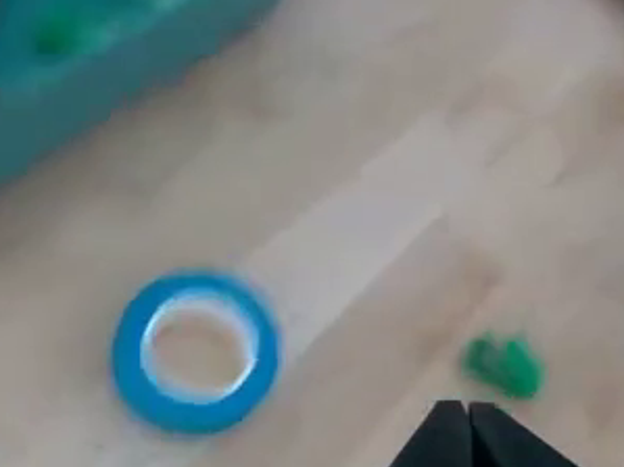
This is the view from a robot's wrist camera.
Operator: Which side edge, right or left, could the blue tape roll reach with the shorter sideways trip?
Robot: Left.
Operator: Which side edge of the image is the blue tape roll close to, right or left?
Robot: Left.
